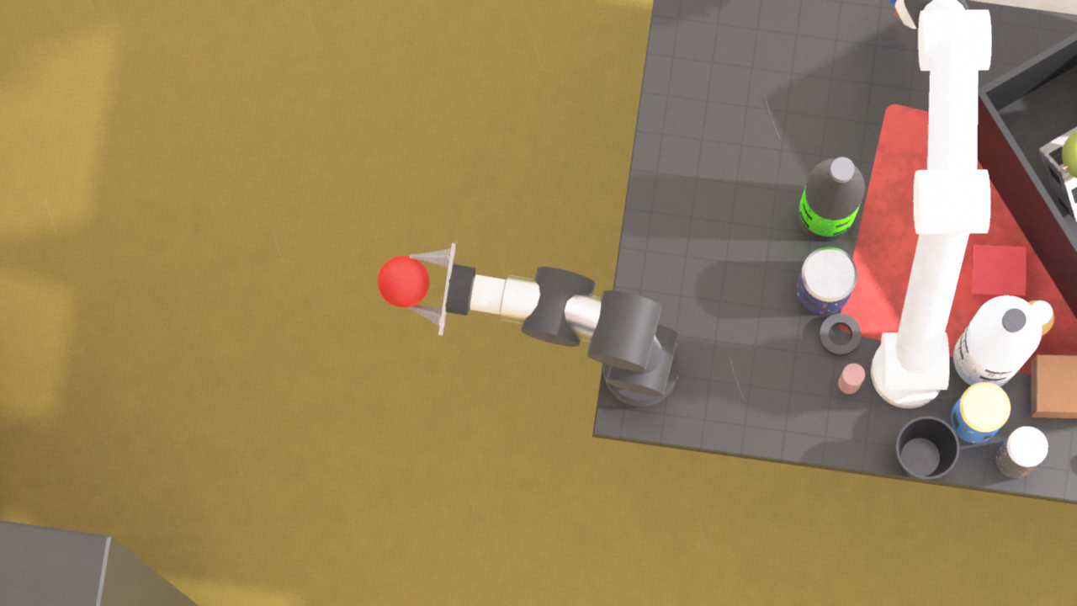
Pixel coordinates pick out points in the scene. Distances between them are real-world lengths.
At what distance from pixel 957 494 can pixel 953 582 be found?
0.133 meters

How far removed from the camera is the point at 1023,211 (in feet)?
15.284

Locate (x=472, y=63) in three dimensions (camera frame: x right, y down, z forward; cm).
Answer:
(-10.3, -37.3, 540.4)

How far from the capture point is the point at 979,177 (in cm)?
412.2

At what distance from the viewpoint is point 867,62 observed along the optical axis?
477.3 centimetres

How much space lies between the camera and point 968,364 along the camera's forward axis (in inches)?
180.78

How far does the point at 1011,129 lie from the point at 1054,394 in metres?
0.381

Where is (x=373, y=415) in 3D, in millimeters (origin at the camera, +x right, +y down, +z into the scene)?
(-253, 172, 5312)

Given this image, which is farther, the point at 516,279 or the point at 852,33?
the point at 852,33

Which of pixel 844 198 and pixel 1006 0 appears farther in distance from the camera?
pixel 1006 0

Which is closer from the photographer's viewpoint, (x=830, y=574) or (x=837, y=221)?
(x=837, y=221)

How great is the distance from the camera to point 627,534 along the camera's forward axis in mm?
5278

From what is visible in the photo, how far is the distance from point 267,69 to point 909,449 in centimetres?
130.2

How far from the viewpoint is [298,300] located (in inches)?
210.37

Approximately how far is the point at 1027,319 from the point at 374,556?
126.8cm

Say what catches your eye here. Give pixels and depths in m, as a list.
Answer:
- bottle [830, 199]: 4.521 m

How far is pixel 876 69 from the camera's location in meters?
4.771

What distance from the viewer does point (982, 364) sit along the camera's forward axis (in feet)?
14.866
